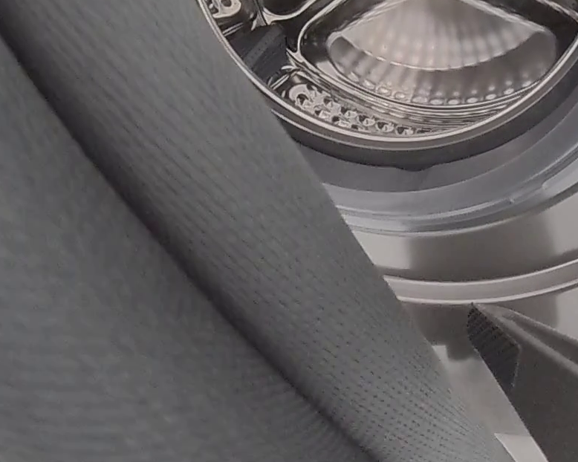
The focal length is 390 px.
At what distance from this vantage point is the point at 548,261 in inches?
8.26

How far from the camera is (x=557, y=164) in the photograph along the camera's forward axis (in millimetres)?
166

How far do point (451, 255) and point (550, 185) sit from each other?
8.1 cm

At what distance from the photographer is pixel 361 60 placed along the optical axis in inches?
18.77

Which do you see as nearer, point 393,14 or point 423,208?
point 423,208

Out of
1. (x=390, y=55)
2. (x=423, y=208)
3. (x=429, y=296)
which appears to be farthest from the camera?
(x=390, y=55)

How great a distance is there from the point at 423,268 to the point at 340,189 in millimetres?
79

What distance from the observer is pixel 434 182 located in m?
0.23

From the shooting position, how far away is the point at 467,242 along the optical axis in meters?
0.23

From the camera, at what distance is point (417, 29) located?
16.22 inches

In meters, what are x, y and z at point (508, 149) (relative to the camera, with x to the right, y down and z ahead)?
(0.122, -0.039, 0.195)

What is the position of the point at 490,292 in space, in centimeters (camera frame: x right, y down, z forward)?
(13.0, 4.5, 24.2)

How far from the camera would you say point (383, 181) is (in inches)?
10.27

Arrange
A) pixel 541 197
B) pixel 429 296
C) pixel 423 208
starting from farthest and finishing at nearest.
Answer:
pixel 429 296, pixel 423 208, pixel 541 197

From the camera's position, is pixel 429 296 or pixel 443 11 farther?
pixel 443 11

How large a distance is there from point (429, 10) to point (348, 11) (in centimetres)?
10.7

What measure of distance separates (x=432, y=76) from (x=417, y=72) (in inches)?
0.74

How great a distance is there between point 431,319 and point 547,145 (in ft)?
0.51

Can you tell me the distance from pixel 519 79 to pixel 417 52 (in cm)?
13.0

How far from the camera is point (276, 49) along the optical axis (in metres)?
0.48

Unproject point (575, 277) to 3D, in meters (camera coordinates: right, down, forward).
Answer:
(0.166, 0.037, 0.202)

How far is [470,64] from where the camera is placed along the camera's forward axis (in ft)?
1.34

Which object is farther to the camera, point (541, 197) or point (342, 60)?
point (342, 60)
